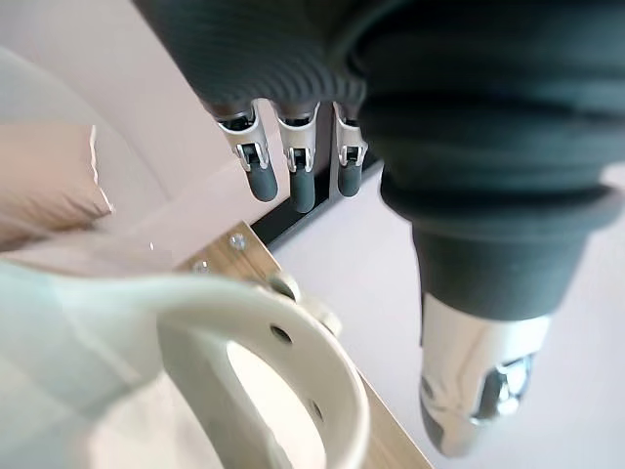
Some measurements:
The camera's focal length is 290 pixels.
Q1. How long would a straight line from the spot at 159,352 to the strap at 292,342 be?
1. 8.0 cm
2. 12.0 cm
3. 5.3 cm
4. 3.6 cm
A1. 4

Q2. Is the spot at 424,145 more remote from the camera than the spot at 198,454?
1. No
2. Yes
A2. 1

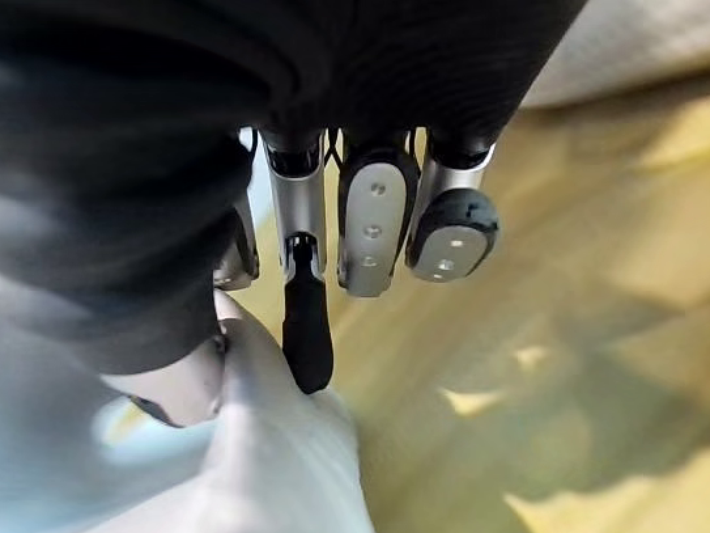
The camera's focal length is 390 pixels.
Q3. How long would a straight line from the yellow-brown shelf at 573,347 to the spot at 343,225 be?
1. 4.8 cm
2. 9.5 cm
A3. 2

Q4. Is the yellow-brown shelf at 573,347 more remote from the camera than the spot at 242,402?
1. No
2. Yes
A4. 2

